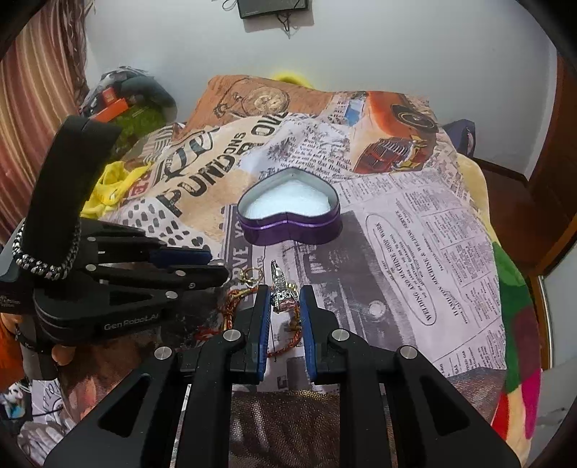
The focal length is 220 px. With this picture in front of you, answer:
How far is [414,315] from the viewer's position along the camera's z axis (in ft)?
0.456

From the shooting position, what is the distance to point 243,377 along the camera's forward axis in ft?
0.213

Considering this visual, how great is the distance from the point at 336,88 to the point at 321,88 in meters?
0.095

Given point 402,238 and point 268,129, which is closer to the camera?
point 402,238

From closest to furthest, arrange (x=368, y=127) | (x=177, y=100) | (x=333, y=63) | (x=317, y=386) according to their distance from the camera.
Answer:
(x=317, y=386)
(x=368, y=127)
(x=333, y=63)
(x=177, y=100)

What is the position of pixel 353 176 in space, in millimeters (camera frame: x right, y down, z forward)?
(96, -83, 280)

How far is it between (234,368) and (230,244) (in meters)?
0.171

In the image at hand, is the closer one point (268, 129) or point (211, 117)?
point (268, 129)

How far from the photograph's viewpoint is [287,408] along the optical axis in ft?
0.350

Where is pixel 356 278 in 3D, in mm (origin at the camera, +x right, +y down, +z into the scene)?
(62, 34, 175)

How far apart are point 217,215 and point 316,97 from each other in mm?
618

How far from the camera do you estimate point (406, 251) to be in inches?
7.33

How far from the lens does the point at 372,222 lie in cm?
21.9

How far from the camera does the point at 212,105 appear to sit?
0.565 meters

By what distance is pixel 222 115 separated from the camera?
523 mm

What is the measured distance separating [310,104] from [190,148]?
0.382 m

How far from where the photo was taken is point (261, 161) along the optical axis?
29.7 centimetres
